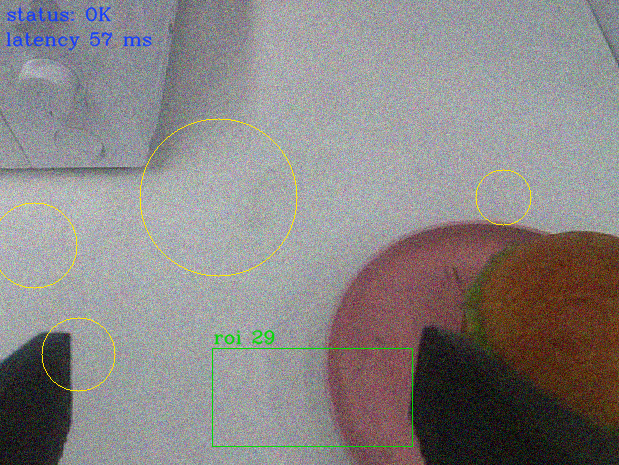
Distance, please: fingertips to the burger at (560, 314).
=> 22.4 cm from the fingertips.
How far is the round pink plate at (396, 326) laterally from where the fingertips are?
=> My estimate is 10.5 cm right.
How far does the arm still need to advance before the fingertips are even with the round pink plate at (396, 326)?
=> Approx. 23.1 cm.
